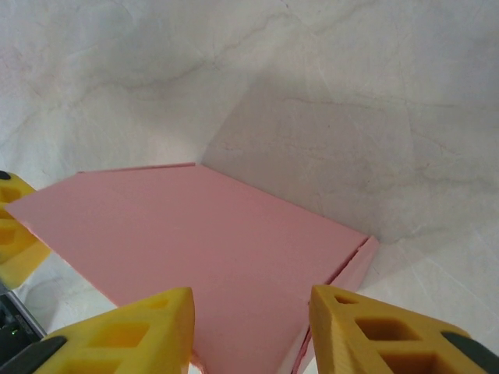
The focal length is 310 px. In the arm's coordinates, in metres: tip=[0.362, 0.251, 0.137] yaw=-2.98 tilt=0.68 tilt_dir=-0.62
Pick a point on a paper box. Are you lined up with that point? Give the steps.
Paper box: pixel (195, 241)
Going straight down, the gripper lands at: (311, 263)
Offset right in the picture ≈ -0.048 m
Offset up in the picture ≈ 0.011 m
Picture right, in the arm's axes = (cos(yaw), sin(yaw)) = (cos(-2.98), sin(-2.98)) = (-0.987, -0.161)
Picture up, in the arm's axes = (-sin(yaw), cos(yaw)) = (0.161, -0.987)
Move = offset right × picture right + offset up × picture up = -0.048 × (-0.987, -0.161) + 0.011 × (0.161, -0.987) = (0.049, -0.003) m
Goal = tip + move = (0.362, 0.251) + (0.049, -0.003) = (0.411, 0.248) m
Distance to move = √(0.049² + (-0.003)²) = 0.049 m
Lined up (within 0.02 m)? 0.049 ≥ 0.02, so no
